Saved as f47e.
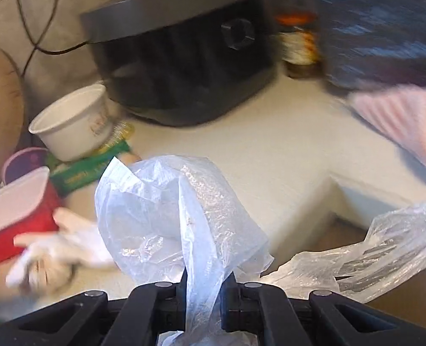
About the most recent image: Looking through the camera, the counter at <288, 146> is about 38 cm away.
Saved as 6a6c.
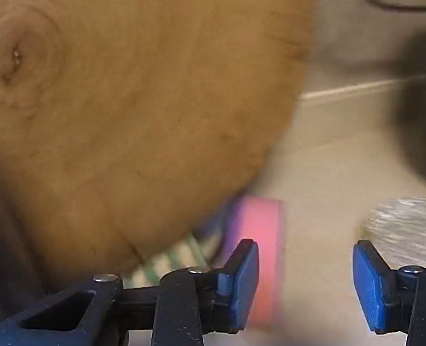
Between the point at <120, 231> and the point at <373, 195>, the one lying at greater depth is the point at <373, 195>.
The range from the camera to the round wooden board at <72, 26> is 24 cm.
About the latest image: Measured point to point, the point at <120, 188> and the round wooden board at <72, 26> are 11 cm apart.
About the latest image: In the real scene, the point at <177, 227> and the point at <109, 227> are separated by 5 cm, point to point.
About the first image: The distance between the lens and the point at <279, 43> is 51 cm.
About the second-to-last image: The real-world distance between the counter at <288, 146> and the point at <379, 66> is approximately 16 cm.
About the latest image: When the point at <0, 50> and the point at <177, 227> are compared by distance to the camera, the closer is the point at <0, 50>.
